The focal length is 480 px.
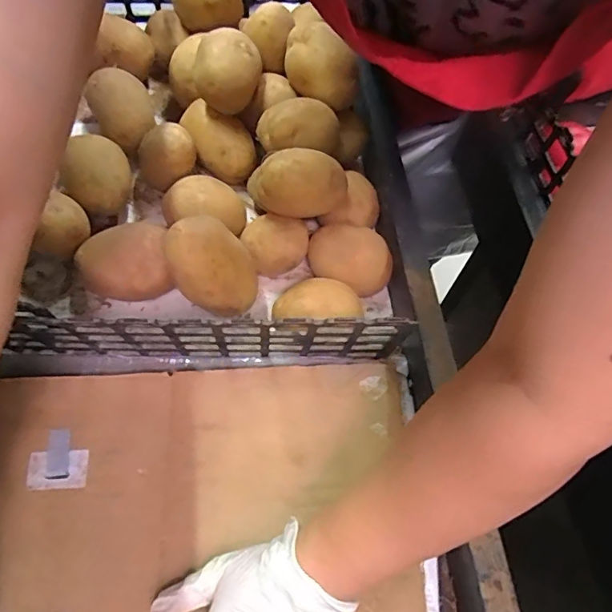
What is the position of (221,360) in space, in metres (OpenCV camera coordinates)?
(-0.079, 0.050, 0.443)

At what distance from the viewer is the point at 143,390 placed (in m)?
0.42

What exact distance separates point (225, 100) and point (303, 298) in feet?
0.72

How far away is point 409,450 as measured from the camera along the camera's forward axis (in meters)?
0.27

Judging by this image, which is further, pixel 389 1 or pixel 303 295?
pixel 303 295

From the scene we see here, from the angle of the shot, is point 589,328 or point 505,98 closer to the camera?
point 589,328

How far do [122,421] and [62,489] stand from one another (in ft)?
0.22

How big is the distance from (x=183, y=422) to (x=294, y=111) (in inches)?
12.18

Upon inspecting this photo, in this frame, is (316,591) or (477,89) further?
(316,591)

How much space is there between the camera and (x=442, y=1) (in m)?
0.26

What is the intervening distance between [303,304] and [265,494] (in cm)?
16.1

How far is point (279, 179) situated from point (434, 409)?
0.25 meters

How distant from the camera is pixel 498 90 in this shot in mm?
232

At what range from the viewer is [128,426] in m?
0.40

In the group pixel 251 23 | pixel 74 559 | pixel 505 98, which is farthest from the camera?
pixel 251 23

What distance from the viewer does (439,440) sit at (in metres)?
0.25

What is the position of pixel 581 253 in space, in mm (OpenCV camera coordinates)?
(110, -21, 190)

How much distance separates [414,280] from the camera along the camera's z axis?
43.2 centimetres

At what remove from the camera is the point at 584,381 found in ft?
0.65

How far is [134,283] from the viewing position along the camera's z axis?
0.43m

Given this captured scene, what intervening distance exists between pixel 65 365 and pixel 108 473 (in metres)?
0.11

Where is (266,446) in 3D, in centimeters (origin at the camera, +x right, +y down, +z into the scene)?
(-3.4, 12.0, 40.5)

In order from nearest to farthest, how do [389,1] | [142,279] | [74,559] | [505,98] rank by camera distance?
[505,98], [389,1], [74,559], [142,279]
